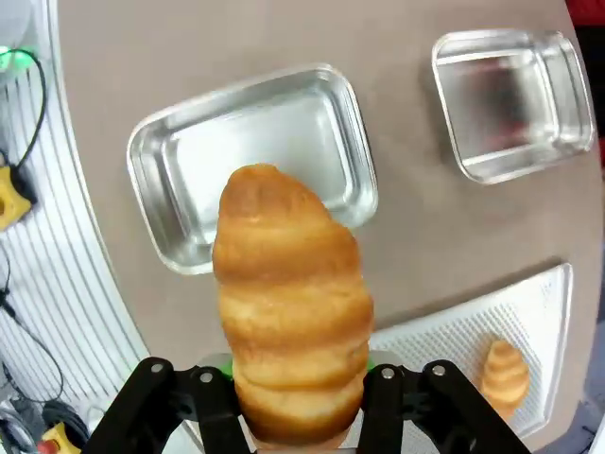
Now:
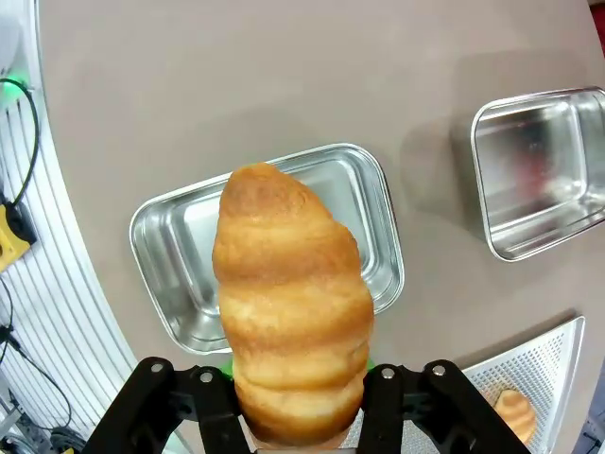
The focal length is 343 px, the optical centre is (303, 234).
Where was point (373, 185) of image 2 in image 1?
[347, 107]
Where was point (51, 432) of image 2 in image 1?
[43, 406]
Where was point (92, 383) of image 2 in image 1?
[84, 348]
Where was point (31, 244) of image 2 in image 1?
[32, 204]
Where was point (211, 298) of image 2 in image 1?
[198, 227]
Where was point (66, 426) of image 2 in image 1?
[58, 398]
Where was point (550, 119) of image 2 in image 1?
[518, 68]
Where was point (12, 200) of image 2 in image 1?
[16, 163]
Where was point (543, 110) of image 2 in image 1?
[510, 58]
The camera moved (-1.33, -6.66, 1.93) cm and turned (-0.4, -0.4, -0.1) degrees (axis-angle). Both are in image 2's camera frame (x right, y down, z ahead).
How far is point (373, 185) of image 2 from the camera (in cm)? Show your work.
Match in image 1: (347, 107)
Lens distortion: too large to triangulate
Depth by eye ≈ 23.2 cm
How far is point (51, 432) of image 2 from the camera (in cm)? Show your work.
Match in image 1: (43, 406)
Lens distortion: too large to triangulate
Depth by eye ≈ 53.0 cm
